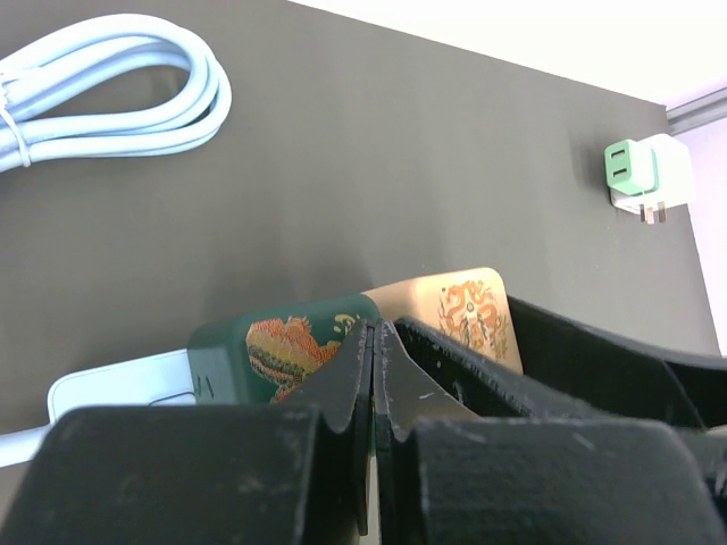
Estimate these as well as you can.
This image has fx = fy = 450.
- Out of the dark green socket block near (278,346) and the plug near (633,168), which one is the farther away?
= plug
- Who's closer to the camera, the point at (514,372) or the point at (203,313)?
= point at (514,372)
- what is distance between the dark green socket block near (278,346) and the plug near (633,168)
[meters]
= 0.373
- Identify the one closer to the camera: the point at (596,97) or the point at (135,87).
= point at (135,87)
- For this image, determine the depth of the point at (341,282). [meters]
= 0.252
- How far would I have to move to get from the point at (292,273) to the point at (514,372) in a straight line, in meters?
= 0.135
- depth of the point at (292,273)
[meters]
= 0.236
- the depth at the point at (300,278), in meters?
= 0.238
